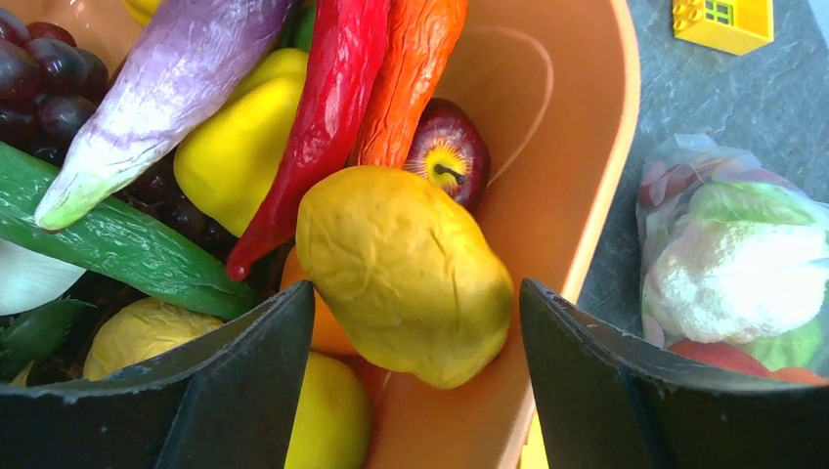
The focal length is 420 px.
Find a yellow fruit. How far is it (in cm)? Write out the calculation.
Position in the image: (407, 273)
Edges: (339, 172), (475, 374)
Size in the image = sqrt((475 - 339)^2 + (374 - 172)^2) = 244 px
Actual size ≈ 8.4 cm
Depth = focal length * actual size / size in the image = 420 * 8.4 / 244 = 14.5 cm
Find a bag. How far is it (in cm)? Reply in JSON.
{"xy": [732, 227], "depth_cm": 22.9}
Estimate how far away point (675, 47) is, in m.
0.417
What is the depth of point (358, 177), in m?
0.143
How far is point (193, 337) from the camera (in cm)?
18.4
